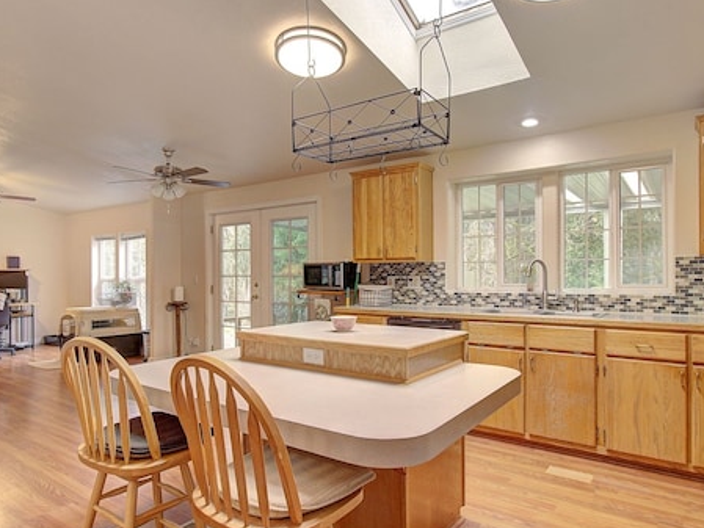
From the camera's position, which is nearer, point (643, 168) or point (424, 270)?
point (643, 168)

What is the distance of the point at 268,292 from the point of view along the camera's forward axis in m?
5.31

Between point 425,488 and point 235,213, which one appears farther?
point 235,213

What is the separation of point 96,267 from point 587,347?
7.11m

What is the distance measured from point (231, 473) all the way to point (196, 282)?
15.8ft

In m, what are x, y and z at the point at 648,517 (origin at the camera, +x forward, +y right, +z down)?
(2.29, 1.38, 1.19)

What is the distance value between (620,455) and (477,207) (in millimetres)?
2064

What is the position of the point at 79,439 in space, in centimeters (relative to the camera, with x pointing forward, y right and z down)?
(310, -189, 121)

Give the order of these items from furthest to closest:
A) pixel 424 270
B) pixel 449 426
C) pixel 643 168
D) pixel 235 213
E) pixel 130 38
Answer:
pixel 235 213, pixel 424 270, pixel 643 168, pixel 130 38, pixel 449 426

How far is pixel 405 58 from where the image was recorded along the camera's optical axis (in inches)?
116

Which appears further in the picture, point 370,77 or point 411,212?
point 411,212

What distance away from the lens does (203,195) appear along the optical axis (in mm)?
5937

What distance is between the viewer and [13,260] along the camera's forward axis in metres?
7.04

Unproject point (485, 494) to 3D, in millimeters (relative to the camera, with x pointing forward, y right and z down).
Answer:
(2474, 681, 1194)

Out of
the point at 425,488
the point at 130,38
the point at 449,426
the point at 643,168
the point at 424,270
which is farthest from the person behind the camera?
the point at 424,270

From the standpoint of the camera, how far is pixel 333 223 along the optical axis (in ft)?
15.6

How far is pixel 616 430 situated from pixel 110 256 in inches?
277

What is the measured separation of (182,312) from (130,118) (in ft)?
9.90

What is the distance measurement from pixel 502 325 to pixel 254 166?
9.44ft

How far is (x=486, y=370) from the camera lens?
196 centimetres

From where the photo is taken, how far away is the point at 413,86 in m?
3.05

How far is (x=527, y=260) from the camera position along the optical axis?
3830 mm

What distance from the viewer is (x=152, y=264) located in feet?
19.3
